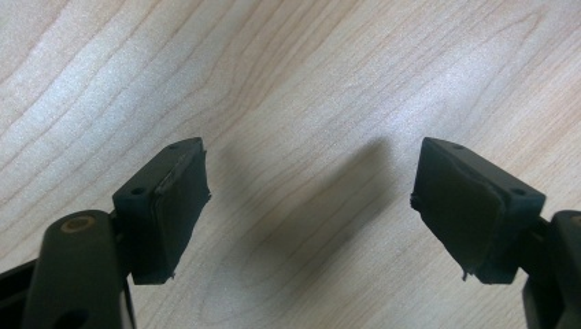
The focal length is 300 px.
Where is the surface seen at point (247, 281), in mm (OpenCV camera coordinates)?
(-18, 47, 120)

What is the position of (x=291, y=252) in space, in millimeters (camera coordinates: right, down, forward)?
(0, 35, 120)

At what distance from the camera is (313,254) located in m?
0.12

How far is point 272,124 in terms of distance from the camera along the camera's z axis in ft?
0.37

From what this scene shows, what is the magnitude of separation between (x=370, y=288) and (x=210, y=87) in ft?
0.34

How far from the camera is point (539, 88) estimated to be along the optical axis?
119 mm

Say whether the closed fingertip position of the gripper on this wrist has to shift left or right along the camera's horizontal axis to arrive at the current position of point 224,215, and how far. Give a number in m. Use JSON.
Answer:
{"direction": "left", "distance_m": 0.036}

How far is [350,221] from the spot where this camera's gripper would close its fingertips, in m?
0.03

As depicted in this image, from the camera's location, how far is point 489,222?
0.225 ft

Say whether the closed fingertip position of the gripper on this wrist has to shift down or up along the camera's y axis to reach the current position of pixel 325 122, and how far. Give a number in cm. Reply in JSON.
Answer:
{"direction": "up", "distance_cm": 1.8}

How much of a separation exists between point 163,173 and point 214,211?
4.5 centimetres

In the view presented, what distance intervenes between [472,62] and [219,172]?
0.11 meters

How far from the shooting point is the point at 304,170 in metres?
0.12

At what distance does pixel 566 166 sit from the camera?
12.3cm

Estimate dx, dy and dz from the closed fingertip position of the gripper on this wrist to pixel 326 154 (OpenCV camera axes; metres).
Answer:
(0.004, -0.006, 0.005)

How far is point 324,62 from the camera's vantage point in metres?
0.11

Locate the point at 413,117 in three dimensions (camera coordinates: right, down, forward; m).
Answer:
(0.048, -0.019, 0.117)

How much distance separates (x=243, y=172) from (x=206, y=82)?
36 mm

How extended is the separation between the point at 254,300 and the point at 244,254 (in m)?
0.02

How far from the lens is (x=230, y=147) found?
0.11 meters

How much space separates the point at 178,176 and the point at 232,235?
48 millimetres

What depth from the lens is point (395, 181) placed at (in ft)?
0.39
